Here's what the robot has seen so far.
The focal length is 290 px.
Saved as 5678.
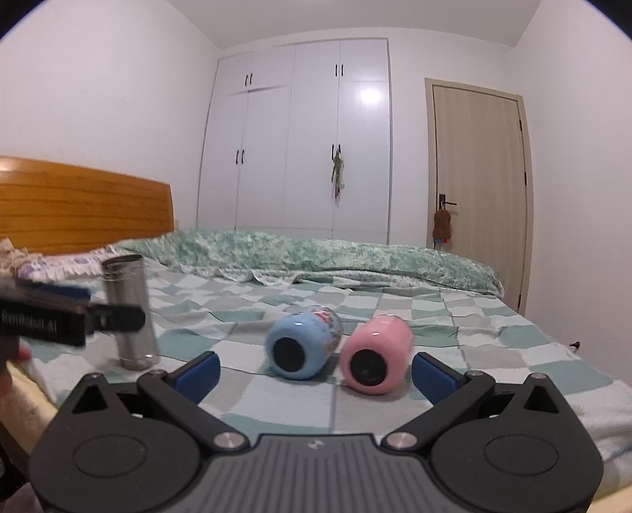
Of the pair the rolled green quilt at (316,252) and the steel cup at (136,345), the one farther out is the rolled green quilt.
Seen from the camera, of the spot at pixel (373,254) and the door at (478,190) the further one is the door at (478,190).
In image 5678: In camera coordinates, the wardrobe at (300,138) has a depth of 87 inches.
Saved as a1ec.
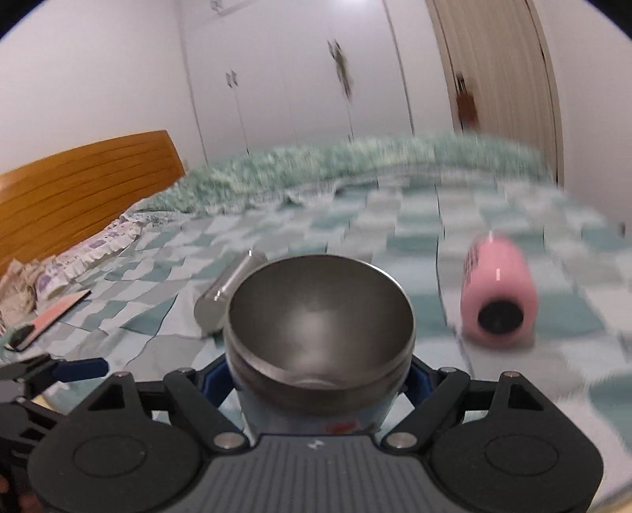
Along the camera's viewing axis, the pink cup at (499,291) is 9 inches out.
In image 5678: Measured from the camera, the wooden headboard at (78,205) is 47 inches away.
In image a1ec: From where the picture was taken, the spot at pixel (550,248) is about 14 inches away.
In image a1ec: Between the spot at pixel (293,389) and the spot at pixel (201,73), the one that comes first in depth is the spot at pixel (293,389).
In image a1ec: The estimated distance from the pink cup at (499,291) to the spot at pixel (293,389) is 8 inches.
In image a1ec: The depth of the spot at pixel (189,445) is 2 inches.
